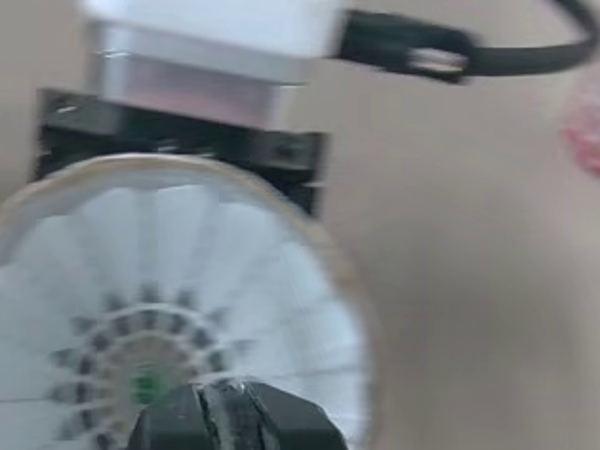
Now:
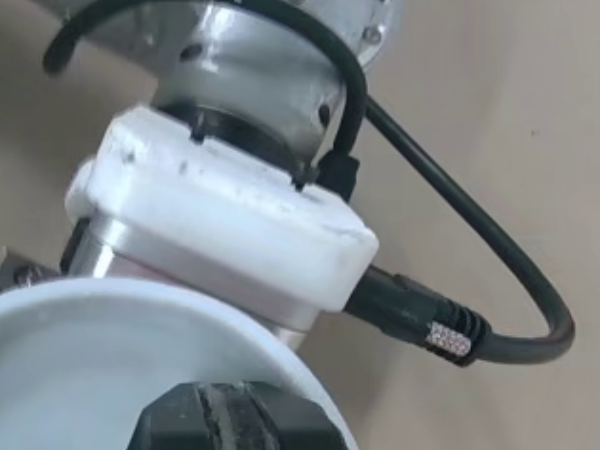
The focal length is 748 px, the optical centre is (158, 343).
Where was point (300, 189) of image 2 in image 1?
moved
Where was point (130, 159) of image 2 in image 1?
moved
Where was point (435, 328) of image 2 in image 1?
moved
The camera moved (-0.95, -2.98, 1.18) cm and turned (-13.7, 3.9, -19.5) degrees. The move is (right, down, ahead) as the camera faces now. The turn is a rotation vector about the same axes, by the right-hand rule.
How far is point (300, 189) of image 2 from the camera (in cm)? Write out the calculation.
Same point in image 1: it moved, so can't triangulate
Depth by eye ~ 14.3 cm
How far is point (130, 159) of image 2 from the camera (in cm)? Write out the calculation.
Same point in image 1: it moved, so can't triangulate
Depth by eye ~ 12.6 cm
